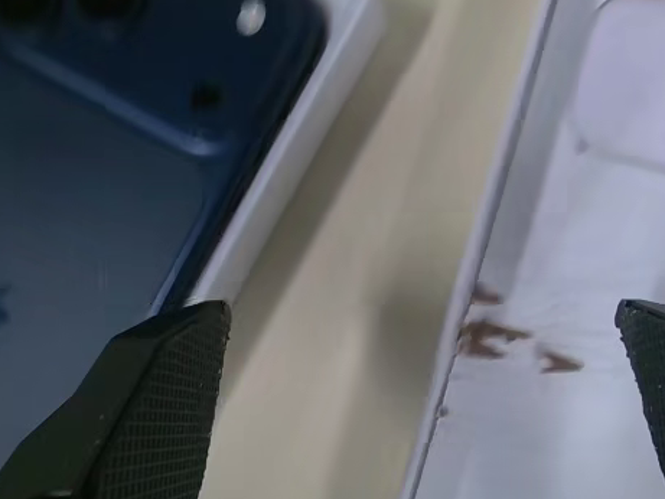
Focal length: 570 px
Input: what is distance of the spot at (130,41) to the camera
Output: 13.5 cm.
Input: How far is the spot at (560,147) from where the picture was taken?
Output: 12.5 cm.
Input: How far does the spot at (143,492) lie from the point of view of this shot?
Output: 6.5 cm.
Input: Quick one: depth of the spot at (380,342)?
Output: 13.0 cm.
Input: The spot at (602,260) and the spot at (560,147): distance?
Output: 2.7 cm.
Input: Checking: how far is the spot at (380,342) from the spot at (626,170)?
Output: 6.6 cm.
